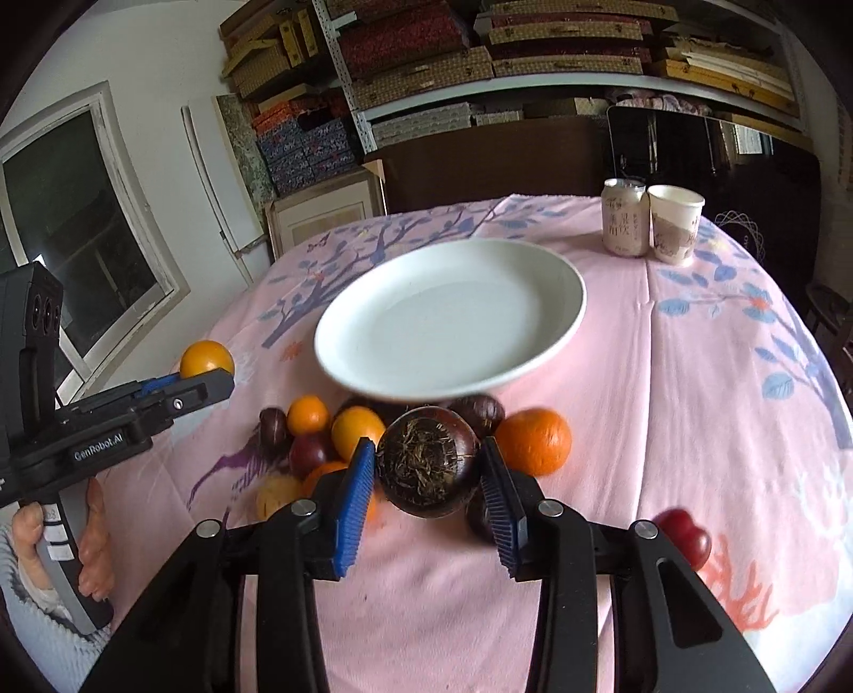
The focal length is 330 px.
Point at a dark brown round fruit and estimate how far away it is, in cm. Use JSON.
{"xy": [429, 461], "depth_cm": 10.6}
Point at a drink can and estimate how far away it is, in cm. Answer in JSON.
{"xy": [624, 219], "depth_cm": 30.8}
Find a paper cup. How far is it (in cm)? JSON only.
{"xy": [674, 224], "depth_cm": 26.5}
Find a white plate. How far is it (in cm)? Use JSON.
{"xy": [448, 320], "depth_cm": 31.8}
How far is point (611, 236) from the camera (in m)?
0.34
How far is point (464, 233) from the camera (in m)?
0.48
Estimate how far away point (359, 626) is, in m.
0.14
